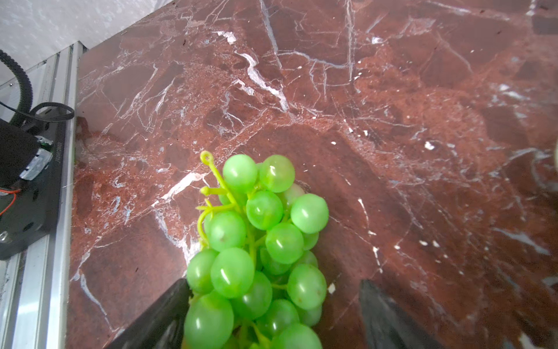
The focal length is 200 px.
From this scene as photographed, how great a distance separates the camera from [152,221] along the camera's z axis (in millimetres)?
167

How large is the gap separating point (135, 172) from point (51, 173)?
0.10 meters

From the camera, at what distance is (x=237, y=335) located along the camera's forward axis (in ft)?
0.28

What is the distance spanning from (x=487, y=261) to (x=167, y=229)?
0.682 ft

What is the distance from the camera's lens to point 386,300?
0.08 meters

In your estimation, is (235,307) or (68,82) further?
(68,82)

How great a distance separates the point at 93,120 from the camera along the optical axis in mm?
260

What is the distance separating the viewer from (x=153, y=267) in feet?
0.49

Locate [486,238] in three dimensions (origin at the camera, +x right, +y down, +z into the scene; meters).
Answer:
(0.120, 0.033, 0.109)

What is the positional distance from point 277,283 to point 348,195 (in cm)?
7.2

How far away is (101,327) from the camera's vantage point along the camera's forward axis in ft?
0.45

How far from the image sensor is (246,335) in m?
0.09

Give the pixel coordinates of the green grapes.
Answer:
[256,241]

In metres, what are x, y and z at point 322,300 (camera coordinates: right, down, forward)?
(0.023, 0.055, 0.092)

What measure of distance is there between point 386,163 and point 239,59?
0.663 feet

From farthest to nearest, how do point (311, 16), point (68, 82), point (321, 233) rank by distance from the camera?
point (68, 82), point (311, 16), point (321, 233)

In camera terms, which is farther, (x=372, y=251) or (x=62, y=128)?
(x=62, y=128)

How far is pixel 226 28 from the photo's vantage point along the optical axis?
11.14 inches
